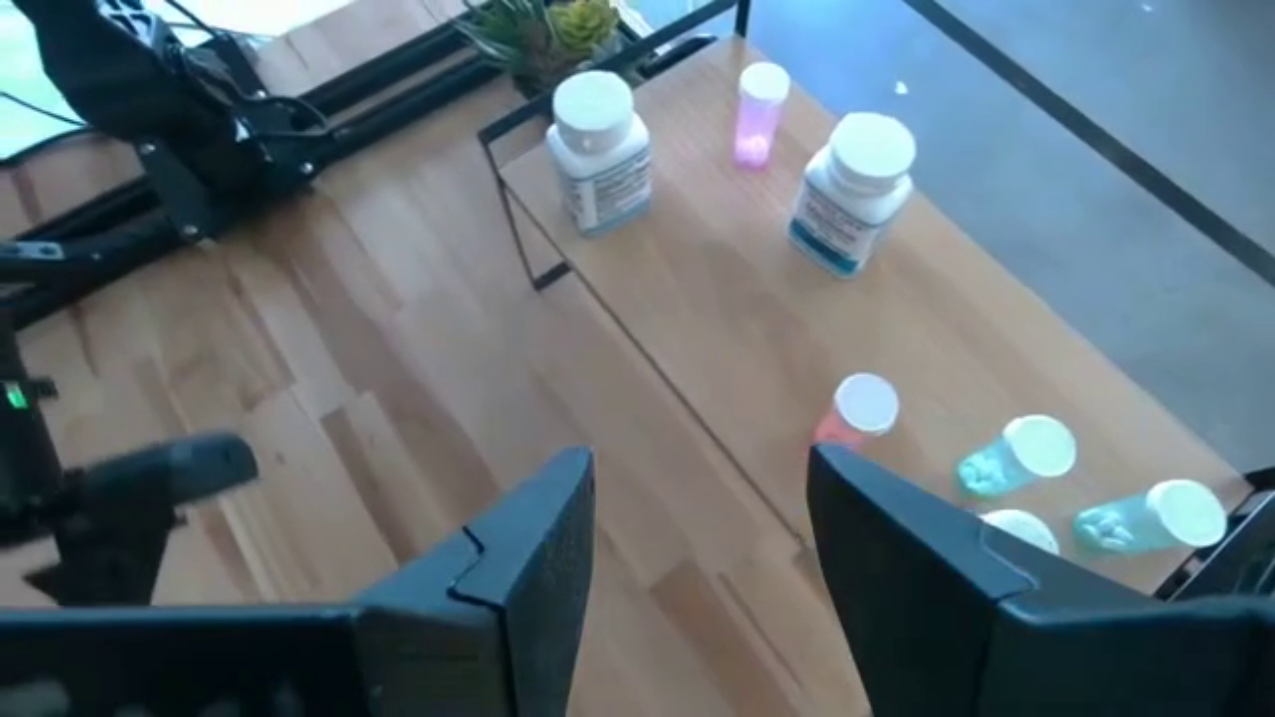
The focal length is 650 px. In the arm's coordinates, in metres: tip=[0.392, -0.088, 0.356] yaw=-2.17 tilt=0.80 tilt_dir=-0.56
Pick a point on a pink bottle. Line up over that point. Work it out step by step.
Pink bottle: at (760, 114)
Where the gripper would land: (689, 617)
Offset right in the picture ≈ 0.044 m
Offset up in the picture ≈ 0.247 m
Picture right, in the arm's axes = (cos(yaw), sin(yaw)) = (cos(-2.17), sin(-2.17)) = (-0.564, -0.826)
Picture up, in the arm's axes = (-sin(yaw), cos(yaw)) = (0.826, -0.564)
Move = offset right · picture right + offset up · picture up = 0.044 · (-0.564, -0.826) + 0.247 · (0.826, -0.564) = (0.179, -0.176) m
New position = tip + move = (0.392, -0.088) + (0.179, -0.176) = (0.571, -0.264) m
Length of the move = √(0.179² + (-0.176)²) = 0.251 m
Lined up to begin with (within 0.02 m)? 0.251 ≥ 0.02, so no
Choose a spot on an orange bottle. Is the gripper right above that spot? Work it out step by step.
Orange bottle: at (859, 411)
Where the gripper would land: (689, 617)
Offset right in the picture ≈ 0.073 m
Offset up in the picture ≈ 0.069 m
Picture right, in the arm's axes = (cos(yaw), sin(yaw)) = (cos(-2.17), sin(-2.17)) = (-0.564, -0.826)
Picture up, in the arm's axes = (-sin(yaw), cos(yaw)) = (0.826, -0.564)
Move = offset right · picture right + offset up · picture up = 0.073 · (-0.564, -0.826) + 0.069 · (0.826, -0.564) = (0.016, -0.099) m
New position = tip + move = (0.392, -0.088) + (0.016, -0.099) = (0.408, -0.187) m
Length of the move = √(0.016² + (-0.099)²) = 0.100 m
Lined up (within 0.02 m)? 0.100 ≥ 0.02, so no
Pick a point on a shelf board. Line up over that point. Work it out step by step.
Shelf board: at (738, 299)
Where the gripper would land: (689, 617)
Offset right in the picture ≈ 0.030 m
Offset up in the picture ≈ 0.158 m
Picture right, in the arm's axes = (cos(yaw), sin(yaw)) = (cos(-2.17), sin(-2.17)) = (-0.564, -0.826)
Picture up, in the arm's axes = (-sin(yaw), cos(yaw)) = (0.826, -0.564)
Move = offset right · picture right + offset up · picture up = 0.030 · (-0.564, -0.826) + 0.158 · (0.826, -0.564) = (0.114, -0.114) m
New position = tip + move = (0.392, -0.088) + (0.114, -0.114) = (0.506, -0.202) m
Length of the move = √(0.114² + (-0.114)²) = 0.161 m
Lined up to begin with (within 0.02 m)? 0.161 ≥ 0.02, so no
